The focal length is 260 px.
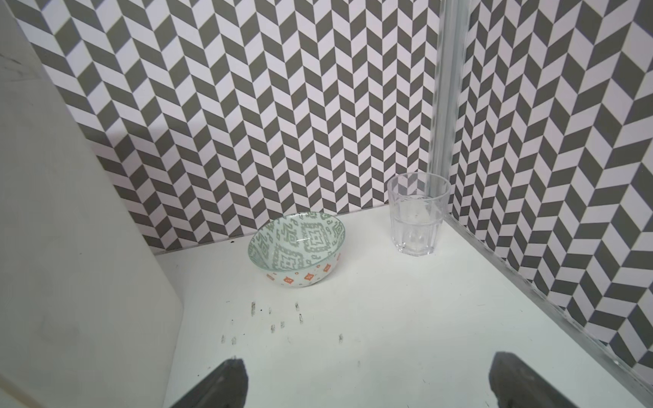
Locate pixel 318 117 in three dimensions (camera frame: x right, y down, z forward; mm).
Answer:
(-10, -136, 444)

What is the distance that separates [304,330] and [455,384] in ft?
0.493

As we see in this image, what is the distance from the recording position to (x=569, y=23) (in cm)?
25.8

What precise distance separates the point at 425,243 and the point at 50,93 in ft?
1.259

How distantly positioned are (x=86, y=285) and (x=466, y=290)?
35.0cm

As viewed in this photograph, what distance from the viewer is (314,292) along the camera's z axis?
31.4cm

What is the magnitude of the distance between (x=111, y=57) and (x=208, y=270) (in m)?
0.279

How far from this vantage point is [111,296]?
0.195 meters

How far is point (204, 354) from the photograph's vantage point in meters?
0.259

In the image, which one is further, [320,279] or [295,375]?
[320,279]

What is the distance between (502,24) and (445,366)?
0.409 meters

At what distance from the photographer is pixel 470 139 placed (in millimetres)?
429

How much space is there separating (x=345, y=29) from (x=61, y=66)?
0.364m

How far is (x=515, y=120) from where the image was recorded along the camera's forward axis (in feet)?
1.097

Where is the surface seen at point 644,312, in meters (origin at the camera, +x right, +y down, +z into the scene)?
(0.314, 0.100, 0.221)

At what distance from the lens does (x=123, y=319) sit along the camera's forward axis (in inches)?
7.89

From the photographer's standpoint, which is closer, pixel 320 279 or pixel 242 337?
pixel 242 337

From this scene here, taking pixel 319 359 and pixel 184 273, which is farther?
pixel 184 273

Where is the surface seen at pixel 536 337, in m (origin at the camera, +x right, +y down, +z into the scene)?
(0.212, 0.125, 0.235)

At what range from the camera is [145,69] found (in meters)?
0.364

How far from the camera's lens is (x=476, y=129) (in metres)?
0.410

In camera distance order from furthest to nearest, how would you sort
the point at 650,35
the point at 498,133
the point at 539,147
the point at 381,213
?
1. the point at 381,213
2. the point at 498,133
3. the point at 539,147
4. the point at 650,35

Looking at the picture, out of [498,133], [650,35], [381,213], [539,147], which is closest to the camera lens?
[650,35]
